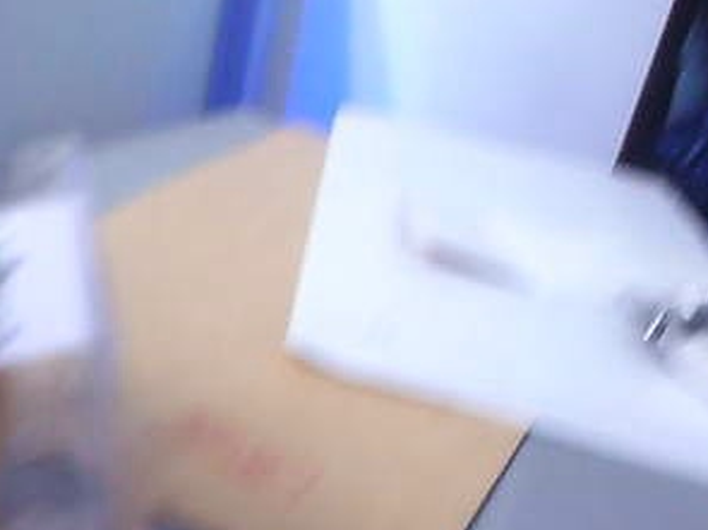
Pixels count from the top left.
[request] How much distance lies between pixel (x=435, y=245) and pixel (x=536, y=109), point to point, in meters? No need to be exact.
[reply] approx 0.35 m
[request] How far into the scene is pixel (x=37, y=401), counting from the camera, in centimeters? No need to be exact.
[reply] 14 cm or so.
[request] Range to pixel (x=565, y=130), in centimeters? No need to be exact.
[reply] Pixel (x=565, y=130) sits about 68 cm away.
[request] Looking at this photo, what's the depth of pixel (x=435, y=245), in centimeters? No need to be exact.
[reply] Roughly 37 cm.
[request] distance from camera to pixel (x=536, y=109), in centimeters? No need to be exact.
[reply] 69 cm or so.
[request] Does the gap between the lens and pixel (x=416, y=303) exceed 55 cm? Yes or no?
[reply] no
